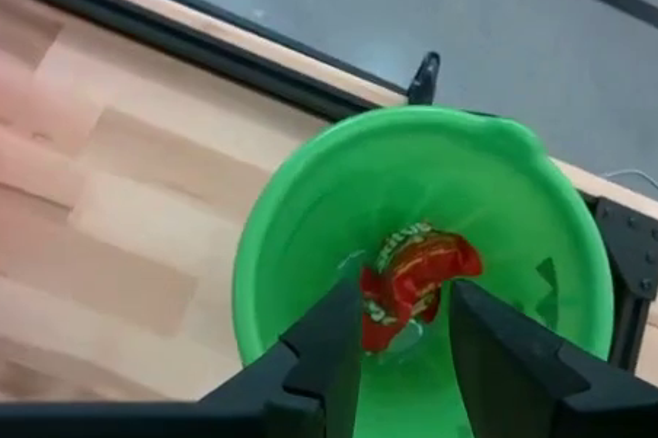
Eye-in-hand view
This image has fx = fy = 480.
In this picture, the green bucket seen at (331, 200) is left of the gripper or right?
left
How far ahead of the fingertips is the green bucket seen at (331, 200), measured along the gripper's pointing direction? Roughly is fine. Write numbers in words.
one hundred forty-six millimetres
